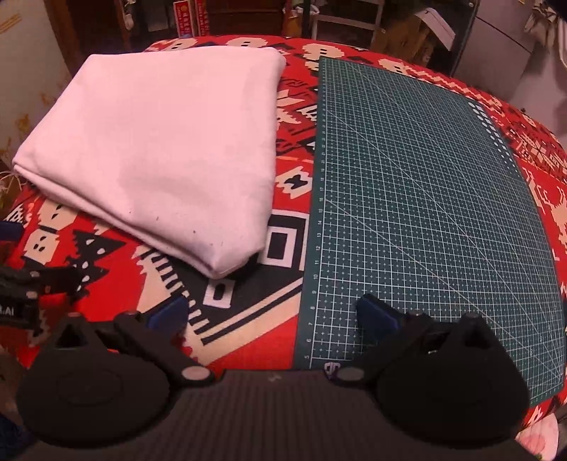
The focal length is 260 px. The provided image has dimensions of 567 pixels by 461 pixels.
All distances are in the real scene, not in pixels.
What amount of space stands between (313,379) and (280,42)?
495 millimetres

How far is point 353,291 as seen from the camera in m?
0.170

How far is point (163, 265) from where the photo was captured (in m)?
0.175

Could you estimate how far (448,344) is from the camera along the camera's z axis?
0.202 ft

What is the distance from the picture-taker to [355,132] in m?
0.251

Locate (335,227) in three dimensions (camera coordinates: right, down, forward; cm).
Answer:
(4.4, -0.7, 19.5)

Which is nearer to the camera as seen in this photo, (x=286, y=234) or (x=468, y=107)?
(x=286, y=234)

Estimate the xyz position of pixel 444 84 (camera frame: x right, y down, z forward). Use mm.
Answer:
(309, -280, 349)

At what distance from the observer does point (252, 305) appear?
0.164 metres

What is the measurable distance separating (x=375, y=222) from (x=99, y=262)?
0.730ft

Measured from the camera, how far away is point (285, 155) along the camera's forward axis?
0.230m

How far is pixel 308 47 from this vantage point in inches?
14.44

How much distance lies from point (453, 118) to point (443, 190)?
6.69 inches

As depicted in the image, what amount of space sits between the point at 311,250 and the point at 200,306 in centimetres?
8.5

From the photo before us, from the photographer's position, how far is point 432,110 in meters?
0.292

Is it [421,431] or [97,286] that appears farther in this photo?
[97,286]

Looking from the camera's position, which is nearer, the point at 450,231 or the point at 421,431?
the point at 421,431
